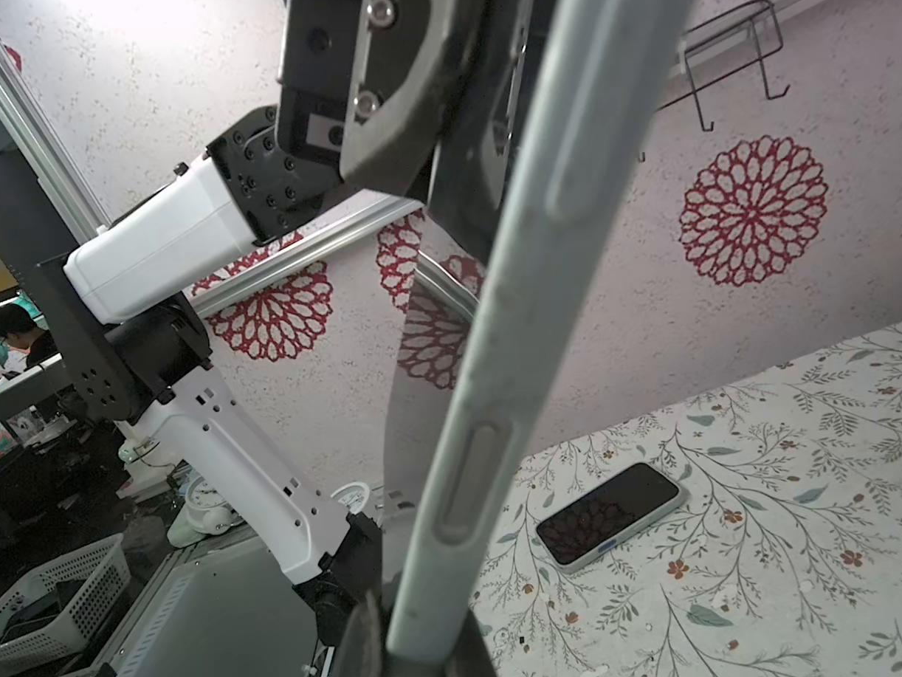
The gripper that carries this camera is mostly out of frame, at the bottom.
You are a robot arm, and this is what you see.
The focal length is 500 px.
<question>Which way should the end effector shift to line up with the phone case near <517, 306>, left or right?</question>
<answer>right</answer>
